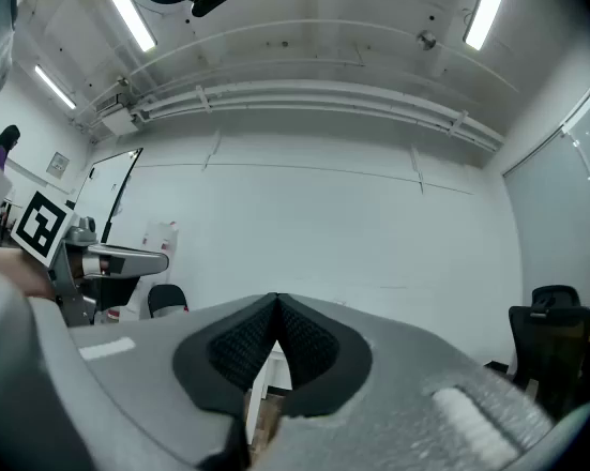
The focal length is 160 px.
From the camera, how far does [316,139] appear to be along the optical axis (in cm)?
161.8

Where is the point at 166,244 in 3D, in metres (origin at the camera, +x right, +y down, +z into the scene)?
(-1.274, 0.121, 1.338)

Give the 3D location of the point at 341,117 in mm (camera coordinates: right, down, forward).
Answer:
(610, -1453, 1692)

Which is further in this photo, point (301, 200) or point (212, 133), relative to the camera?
point (212, 133)

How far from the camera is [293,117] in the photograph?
1.71 m

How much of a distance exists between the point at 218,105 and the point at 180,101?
52.5 centimetres

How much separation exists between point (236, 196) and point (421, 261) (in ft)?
6.03

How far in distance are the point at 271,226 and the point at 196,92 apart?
1.68 m

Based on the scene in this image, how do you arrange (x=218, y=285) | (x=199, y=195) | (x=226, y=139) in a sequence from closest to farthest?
1. (x=218, y=285)
2. (x=199, y=195)
3. (x=226, y=139)

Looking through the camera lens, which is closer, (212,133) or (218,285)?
(218,285)

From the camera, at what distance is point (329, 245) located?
4.466ft

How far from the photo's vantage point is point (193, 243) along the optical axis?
4.559 feet

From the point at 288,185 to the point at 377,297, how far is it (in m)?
1.25

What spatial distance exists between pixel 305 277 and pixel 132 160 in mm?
1598

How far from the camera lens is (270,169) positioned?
153.3 centimetres

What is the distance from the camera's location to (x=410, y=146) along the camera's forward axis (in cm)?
157.6

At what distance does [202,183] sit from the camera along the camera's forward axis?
1528 mm

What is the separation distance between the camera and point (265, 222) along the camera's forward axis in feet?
4.65

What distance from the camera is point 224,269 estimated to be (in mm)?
1335

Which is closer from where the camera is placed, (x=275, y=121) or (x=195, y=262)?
(x=195, y=262)

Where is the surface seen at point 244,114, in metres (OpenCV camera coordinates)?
(-0.659, -1.645, 1.768)

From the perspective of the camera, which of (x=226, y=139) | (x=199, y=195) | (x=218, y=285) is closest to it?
(x=218, y=285)

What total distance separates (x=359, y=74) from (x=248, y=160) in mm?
1514
